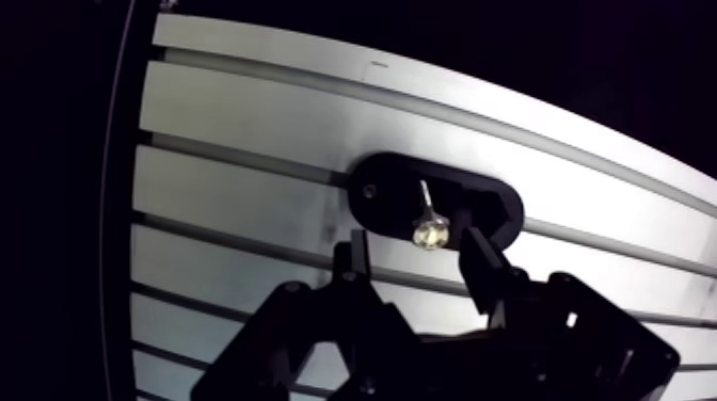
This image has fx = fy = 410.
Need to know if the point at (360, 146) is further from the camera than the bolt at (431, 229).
yep

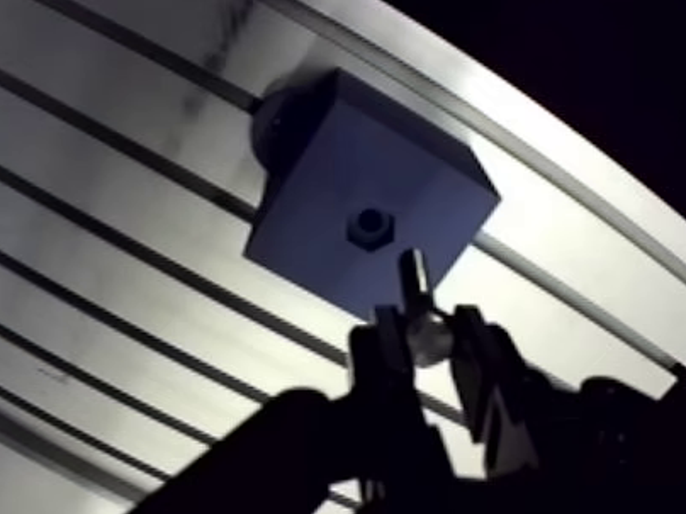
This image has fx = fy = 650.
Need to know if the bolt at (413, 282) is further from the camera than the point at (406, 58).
nope

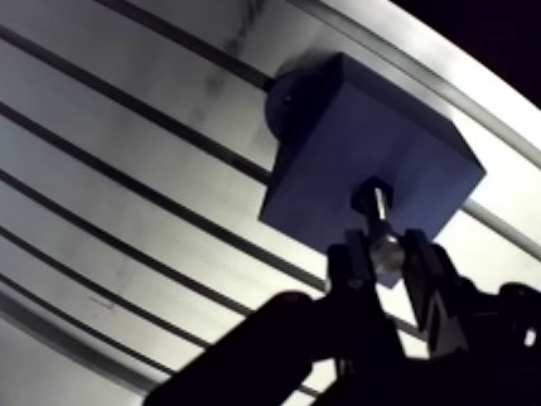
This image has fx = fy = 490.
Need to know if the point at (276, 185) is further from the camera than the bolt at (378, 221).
yep

